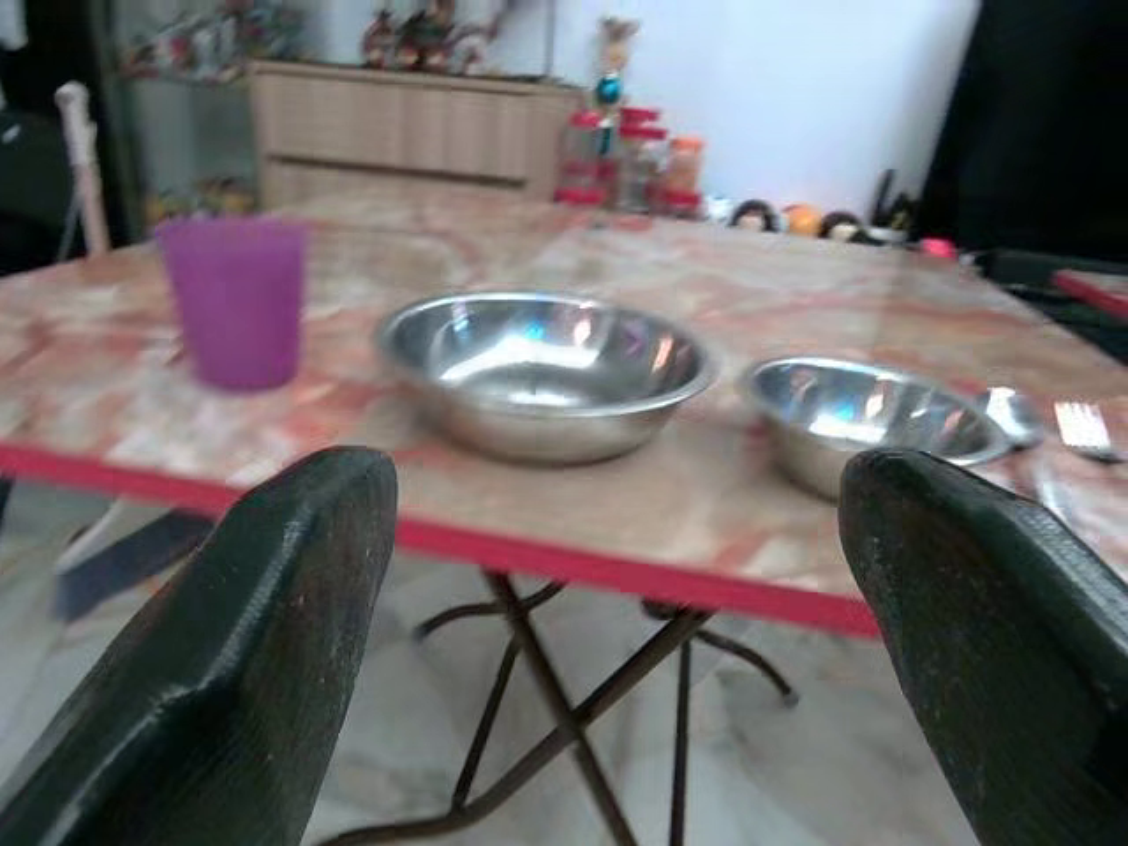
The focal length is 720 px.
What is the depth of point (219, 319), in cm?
37.3
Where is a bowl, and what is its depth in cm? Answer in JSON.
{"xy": [531, 378], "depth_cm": 41.5}
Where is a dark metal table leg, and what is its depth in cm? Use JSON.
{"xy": [526, 638], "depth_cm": 67.5}
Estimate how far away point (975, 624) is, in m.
0.07
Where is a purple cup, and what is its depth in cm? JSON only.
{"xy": [240, 333], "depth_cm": 38.0}
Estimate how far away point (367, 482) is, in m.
0.09
